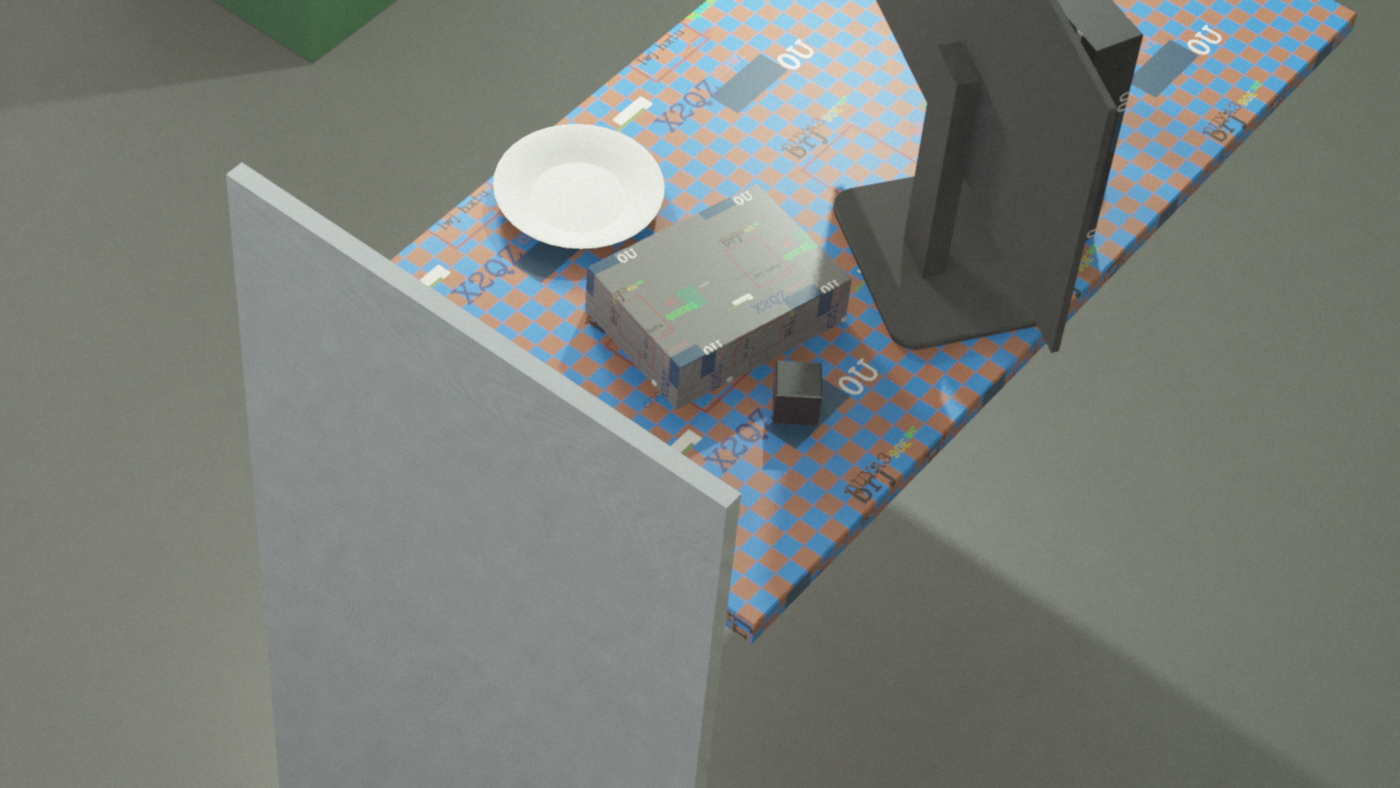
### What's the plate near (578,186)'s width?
My estimate is 0.6 ft.

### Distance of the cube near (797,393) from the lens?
I'd estimate 9.2 ft.

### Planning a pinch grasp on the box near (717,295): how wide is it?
Close to 0.7 ft.

